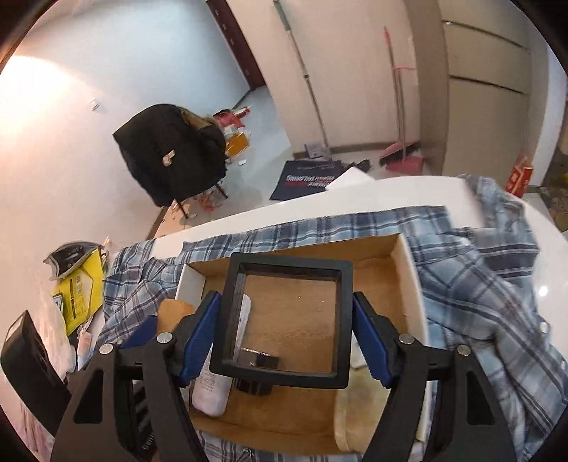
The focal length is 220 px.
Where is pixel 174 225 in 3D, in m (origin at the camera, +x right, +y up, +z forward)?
(-0.938, 0.101, 1.716)

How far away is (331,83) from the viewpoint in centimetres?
104.1

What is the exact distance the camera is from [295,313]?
0.355 ft

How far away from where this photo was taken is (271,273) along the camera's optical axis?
0.394 ft

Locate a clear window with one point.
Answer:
(284, 320)

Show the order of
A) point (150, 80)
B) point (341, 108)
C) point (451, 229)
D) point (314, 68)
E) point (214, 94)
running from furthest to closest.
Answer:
point (214, 94) → point (150, 80) → point (341, 108) → point (314, 68) → point (451, 229)

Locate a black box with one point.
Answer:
(32, 366)

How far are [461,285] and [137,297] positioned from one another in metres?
0.424

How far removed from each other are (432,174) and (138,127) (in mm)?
1755

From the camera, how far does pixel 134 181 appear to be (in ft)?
5.015

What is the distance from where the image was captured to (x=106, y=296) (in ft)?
1.021

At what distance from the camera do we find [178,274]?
29.0 cm

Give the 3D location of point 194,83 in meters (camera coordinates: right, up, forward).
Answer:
(-1.129, 1.966, 2.112)

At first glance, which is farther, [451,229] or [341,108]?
[341,108]

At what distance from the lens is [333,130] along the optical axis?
131.8 cm

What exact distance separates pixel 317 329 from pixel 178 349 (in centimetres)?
6.7

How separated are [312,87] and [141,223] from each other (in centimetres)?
170.6

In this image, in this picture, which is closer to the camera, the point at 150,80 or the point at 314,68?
the point at 314,68

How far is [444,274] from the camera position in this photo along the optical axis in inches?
6.59
